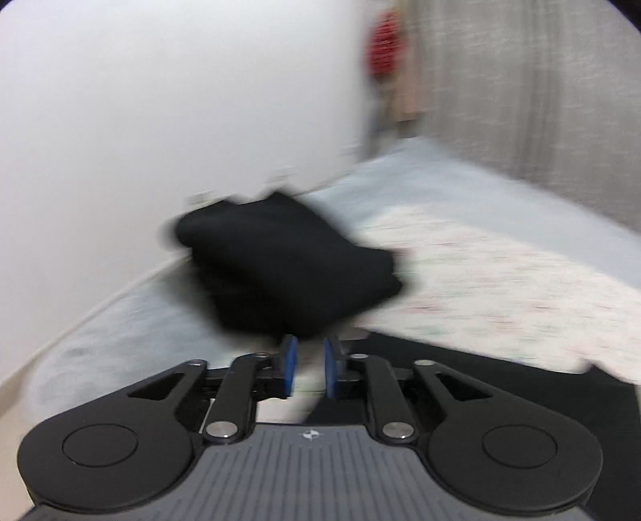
Compared with the spot at (433, 53), is the spot at (220, 102) closer to the camera? (Y/N)
Y.
Between the spot at (331, 206) and the spot at (164, 68), how much farther out is the latter, in cm? Tell me briefly.
The gap is 10.3 cm.
Of the spot at (367, 145) and the spot at (456, 275), which has the smaller depth? Tell me briefly.
The spot at (456, 275) is closest.
